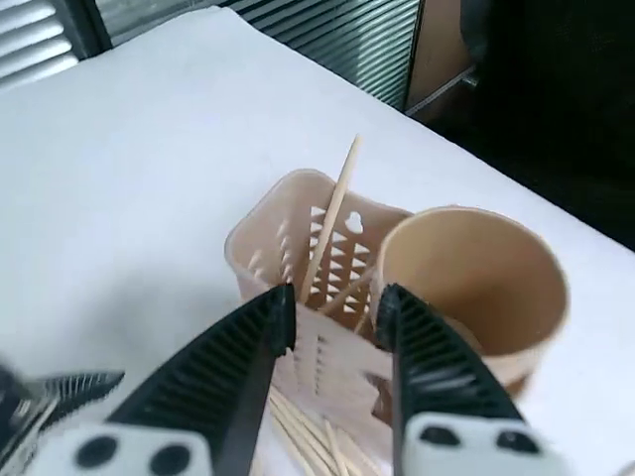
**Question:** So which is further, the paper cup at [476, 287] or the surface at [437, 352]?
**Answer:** the paper cup at [476, 287]

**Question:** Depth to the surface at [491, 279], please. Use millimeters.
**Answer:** about 215 millimeters

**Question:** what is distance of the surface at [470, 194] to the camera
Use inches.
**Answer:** about 18 inches

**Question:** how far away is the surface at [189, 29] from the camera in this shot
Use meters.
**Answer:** about 0.61 meters

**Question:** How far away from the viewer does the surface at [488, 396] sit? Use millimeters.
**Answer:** about 88 millimeters

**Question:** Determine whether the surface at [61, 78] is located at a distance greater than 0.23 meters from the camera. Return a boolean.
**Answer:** true

